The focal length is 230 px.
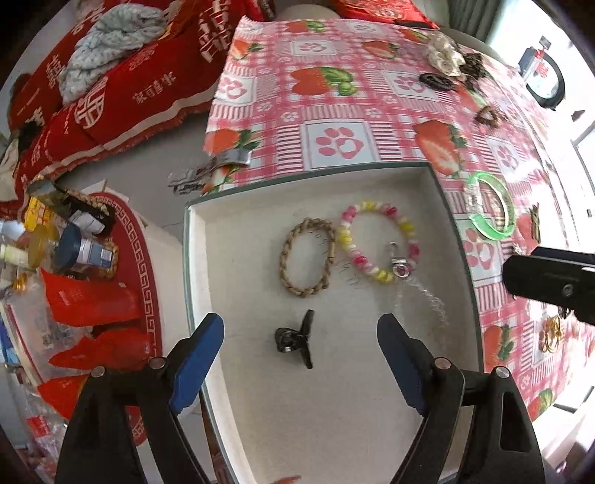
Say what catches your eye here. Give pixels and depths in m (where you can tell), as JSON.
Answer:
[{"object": "white tray", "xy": [308, 174], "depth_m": 0.167}, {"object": "clear bead bracelet", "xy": [420, 298]}, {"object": "red round box", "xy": [145, 282], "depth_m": 0.397}, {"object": "black clip", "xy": [295, 339], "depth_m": 0.150}, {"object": "tan braided bracelet", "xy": [305, 256]}, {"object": "green bangle", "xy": [498, 232]}]

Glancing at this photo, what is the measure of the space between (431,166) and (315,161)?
107mm

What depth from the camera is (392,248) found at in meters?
0.175

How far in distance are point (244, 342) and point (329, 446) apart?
0.117 meters

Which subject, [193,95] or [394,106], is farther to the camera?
[193,95]

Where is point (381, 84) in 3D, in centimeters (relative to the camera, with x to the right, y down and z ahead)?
(11.0, -22.8, 23.3)

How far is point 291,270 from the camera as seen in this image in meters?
0.177

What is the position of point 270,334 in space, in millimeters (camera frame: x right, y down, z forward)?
(-23, 61, 168)

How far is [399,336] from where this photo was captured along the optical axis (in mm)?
87

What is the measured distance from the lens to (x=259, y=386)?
0.158 meters

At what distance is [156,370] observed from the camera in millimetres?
64

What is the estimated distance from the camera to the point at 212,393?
0.451 feet

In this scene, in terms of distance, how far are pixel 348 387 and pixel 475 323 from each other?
11.0 centimetres

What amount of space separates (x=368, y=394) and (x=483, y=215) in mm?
209

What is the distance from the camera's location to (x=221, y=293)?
17.8 cm

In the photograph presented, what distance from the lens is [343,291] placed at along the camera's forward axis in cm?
17.1

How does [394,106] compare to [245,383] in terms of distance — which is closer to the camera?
[245,383]
